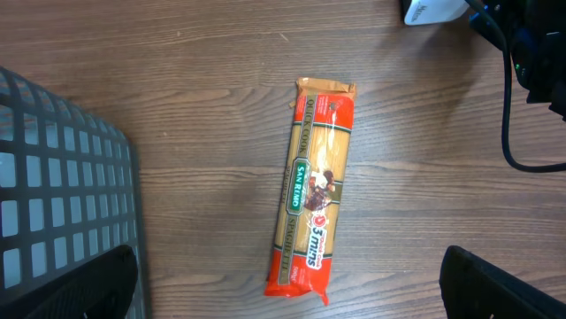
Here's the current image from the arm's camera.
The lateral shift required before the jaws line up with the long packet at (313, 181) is 1.6 in to the right.
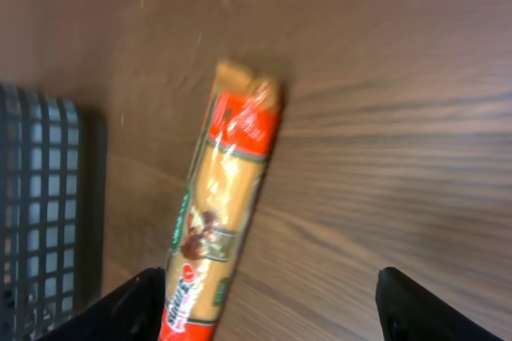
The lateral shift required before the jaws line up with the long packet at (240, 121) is 1.0 in to the left.
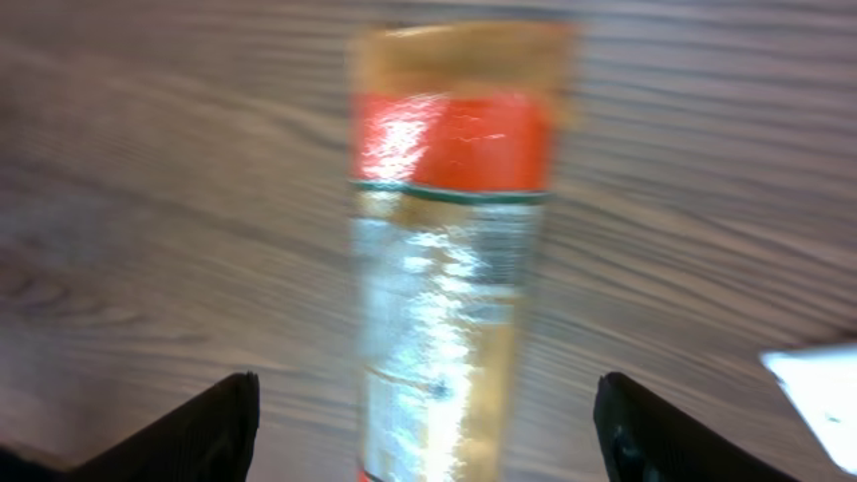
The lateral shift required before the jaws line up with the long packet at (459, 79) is 0.6 in to the right.
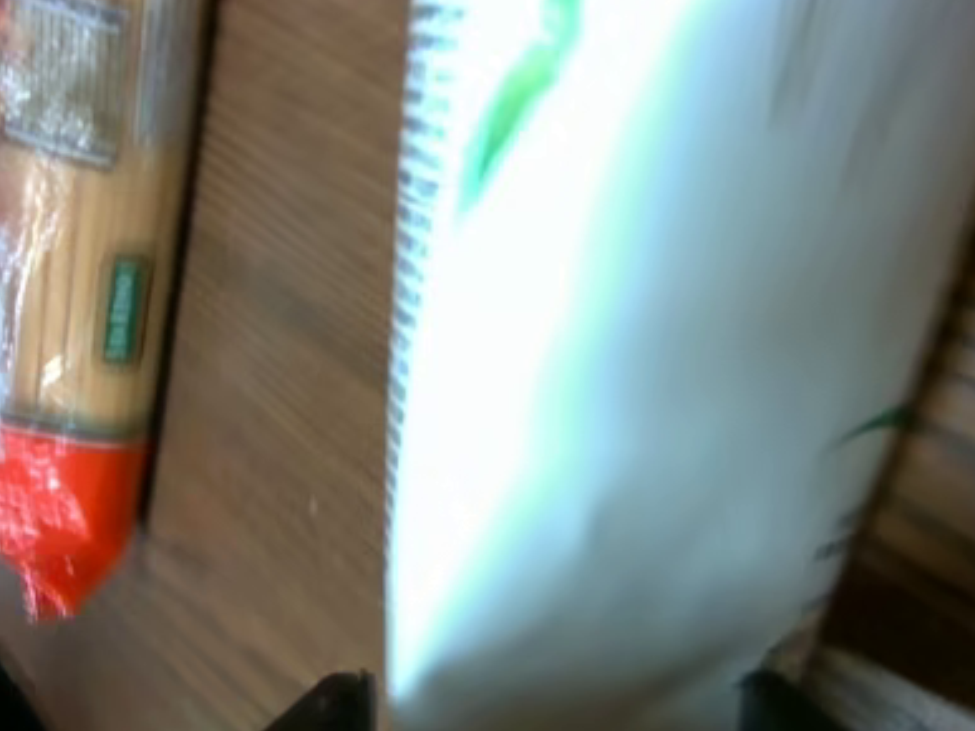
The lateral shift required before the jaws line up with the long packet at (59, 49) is 3.8 in to the left.
